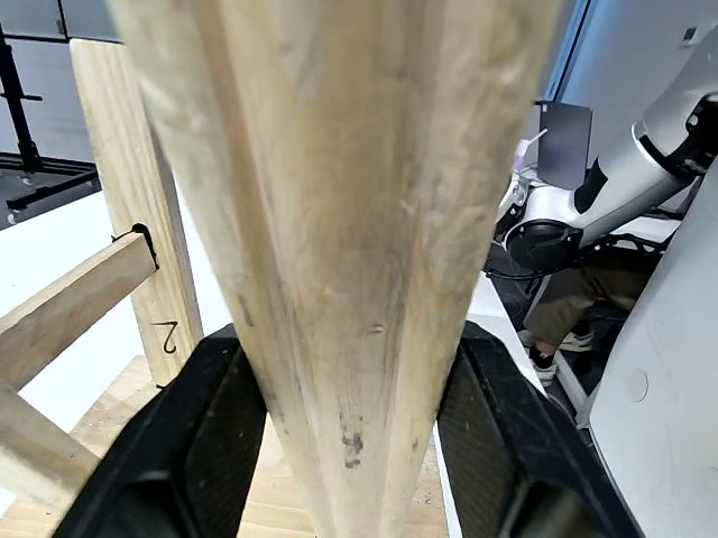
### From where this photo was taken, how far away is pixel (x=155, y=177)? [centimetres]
18.3

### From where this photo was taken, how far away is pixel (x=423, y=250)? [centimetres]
5.5

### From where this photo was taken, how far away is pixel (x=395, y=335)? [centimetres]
6.4

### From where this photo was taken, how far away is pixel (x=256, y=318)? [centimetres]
6.3

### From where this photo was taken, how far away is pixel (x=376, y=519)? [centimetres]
10.7

